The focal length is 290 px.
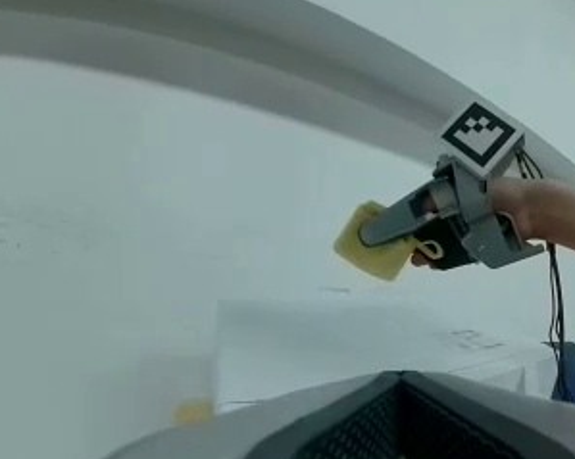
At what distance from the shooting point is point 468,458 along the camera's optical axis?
5.6 cm

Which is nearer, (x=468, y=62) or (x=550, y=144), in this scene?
(x=468, y=62)

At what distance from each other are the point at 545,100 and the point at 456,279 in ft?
2.01

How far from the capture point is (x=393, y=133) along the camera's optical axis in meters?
0.65

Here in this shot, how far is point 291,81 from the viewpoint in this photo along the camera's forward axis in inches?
23.60

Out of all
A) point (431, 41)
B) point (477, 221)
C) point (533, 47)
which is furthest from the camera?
point (533, 47)

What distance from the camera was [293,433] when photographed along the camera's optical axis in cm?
6.8

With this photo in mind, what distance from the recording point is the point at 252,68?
1.916ft

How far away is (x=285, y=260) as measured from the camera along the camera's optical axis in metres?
0.62

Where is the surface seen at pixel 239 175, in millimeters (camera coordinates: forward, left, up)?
(595, 97, 105)

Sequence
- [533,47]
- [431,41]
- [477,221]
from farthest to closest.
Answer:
[533,47]
[431,41]
[477,221]

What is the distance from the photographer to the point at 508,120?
201 millimetres

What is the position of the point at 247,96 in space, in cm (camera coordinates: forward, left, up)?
(58.6, 9.1, 26.6)

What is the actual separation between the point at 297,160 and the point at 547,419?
602 mm

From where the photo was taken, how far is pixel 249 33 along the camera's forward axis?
56.9 cm

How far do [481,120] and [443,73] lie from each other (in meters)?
0.39

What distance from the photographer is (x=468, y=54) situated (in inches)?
20.05

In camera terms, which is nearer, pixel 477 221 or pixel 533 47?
pixel 477 221

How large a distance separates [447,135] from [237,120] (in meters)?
0.45

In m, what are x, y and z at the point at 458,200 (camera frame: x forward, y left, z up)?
(0.228, -0.151, 0.028)

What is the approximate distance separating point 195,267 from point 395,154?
20.01 inches

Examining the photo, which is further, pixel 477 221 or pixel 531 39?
pixel 531 39

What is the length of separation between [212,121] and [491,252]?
0.54 m
